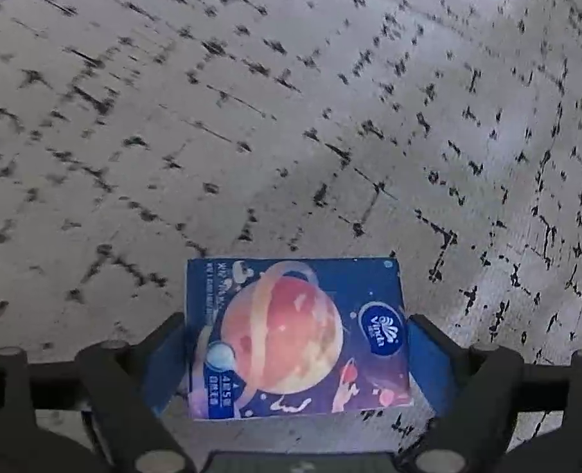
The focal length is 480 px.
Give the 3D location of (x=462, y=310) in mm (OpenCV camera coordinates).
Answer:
(76, 34, 203)

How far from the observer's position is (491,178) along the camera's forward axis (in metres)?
0.229

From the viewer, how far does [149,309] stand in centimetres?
17.2

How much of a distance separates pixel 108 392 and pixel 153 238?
104mm

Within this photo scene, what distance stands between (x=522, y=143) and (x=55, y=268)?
24.2 centimetres

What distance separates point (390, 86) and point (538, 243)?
0.113 metres

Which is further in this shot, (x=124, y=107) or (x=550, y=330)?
(x=550, y=330)

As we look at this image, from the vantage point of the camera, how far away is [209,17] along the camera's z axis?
0.724ft

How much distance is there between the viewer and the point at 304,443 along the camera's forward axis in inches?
6.74

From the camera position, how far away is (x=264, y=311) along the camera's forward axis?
146 mm

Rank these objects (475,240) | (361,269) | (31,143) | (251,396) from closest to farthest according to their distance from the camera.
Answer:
1. (251,396)
2. (361,269)
3. (31,143)
4. (475,240)

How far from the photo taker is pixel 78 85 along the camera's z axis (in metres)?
0.190

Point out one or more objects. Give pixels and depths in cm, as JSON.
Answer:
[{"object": "white bed cover", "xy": [241, 37], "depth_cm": 22.0}, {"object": "blue tissue pack", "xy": [299, 336], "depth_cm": 14.4}]

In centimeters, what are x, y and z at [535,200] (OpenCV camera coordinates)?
(13.3, -1.8, 23.6)

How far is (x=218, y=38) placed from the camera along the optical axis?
0.217 metres

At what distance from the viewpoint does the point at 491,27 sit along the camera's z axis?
27.3 cm

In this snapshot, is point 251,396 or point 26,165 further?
point 26,165

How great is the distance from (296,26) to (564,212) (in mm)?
182
